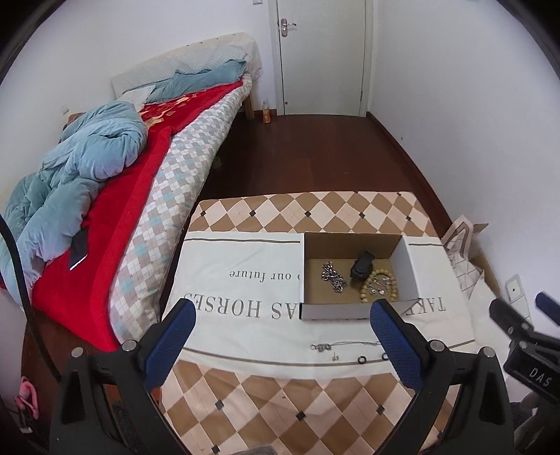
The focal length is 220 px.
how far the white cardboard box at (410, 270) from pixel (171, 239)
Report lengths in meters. 0.504 m
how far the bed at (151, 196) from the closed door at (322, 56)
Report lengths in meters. 1.926 m
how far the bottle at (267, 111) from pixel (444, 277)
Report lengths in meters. 1.995 m
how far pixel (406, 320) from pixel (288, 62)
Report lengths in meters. 2.101 m
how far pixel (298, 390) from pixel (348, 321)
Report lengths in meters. 0.134 m
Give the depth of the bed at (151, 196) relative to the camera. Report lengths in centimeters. 50.4 cm
